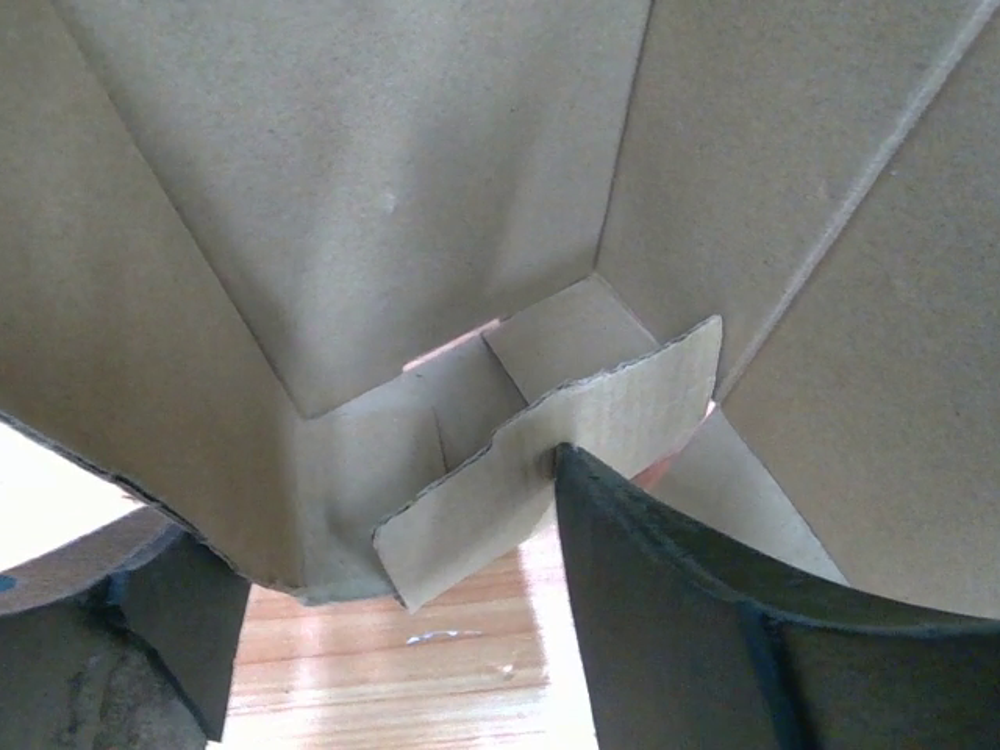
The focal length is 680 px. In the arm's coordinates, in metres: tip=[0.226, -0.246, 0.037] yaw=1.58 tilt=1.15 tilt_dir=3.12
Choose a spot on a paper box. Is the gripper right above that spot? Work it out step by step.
Paper box: at (160, 211)
Going straight down, the gripper lands at: (407, 469)
Error right in the picture ≈ -0.042 m
Error up in the picture ≈ 0.029 m
Picture right, in the arm's axes = (cos(yaw), sin(yaw)) = (cos(1.58), sin(1.58)) = (-0.009, 1.000)
Picture up, in the arm's axes = (-sin(yaw), cos(yaw)) = (-1.000, -0.009)
Move = error right × picture right + error up × picture up = -0.042 × (-0.009, 1.000) + 0.029 × (-1.000, -0.009) = (-0.029, -0.042) m
Target = tip + move = (0.226, -0.246) + (-0.029, -0.042) = (0.197, -0.288) m
Distance to move = √((-0.029)² + (-0.042)²) = 0.051 m
Lined up (within 0.02 m)? 0.051 ≥ 0.02, so no
